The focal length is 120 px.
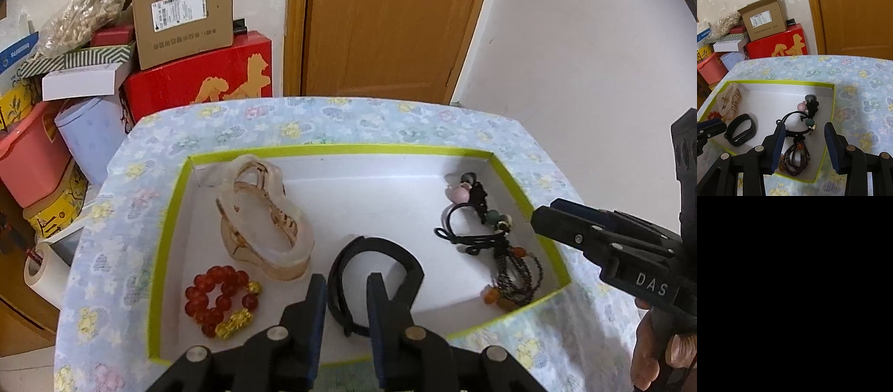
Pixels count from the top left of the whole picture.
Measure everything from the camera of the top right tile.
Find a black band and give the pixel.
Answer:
(741, 129)

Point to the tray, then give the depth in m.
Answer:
(771, 103), 0.234 m

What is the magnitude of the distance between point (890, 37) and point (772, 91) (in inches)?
44.84

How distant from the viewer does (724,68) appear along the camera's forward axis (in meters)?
0.784

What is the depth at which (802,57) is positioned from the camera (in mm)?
327

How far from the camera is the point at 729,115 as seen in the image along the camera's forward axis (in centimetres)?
21.6

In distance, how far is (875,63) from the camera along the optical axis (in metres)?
0.240

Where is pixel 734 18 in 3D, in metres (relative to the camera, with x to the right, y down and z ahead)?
(-0.372, -0.470, 0.523)

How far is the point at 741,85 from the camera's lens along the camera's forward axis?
0.913ft

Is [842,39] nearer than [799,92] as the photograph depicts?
No

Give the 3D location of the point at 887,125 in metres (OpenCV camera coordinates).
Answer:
(0.145, 0.044, 0.142)

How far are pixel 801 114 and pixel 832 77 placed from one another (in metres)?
0.110

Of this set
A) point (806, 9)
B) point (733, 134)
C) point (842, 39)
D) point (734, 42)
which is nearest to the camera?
point (733, 134)

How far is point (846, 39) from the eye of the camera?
784mm

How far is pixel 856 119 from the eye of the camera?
16.8cm

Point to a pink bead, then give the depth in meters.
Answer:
(801, 107), 0.195 meters

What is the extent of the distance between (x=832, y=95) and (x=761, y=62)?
275 mm

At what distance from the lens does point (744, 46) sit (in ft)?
2.299

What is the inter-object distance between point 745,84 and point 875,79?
0.299m

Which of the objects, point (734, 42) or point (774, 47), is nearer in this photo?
point (734, 42)
